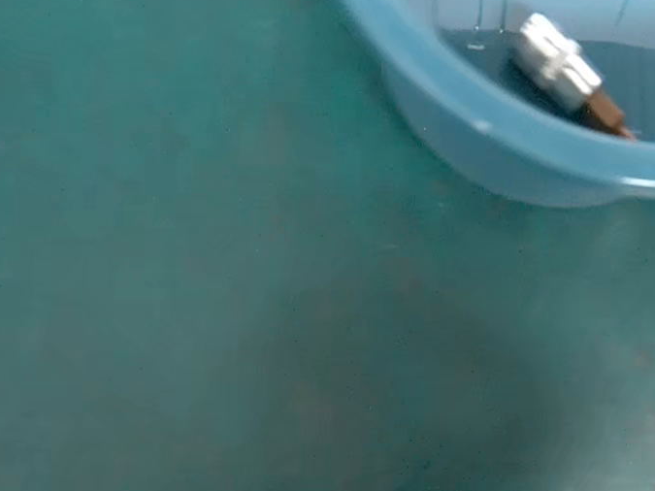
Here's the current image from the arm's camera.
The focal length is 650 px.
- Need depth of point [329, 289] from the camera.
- 5.6 in
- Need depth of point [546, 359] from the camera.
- 5.3 in
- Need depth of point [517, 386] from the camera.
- 5.3 in
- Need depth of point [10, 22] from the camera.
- 6.3 in
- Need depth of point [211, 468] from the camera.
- 5.5 in
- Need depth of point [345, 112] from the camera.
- 5.9 in
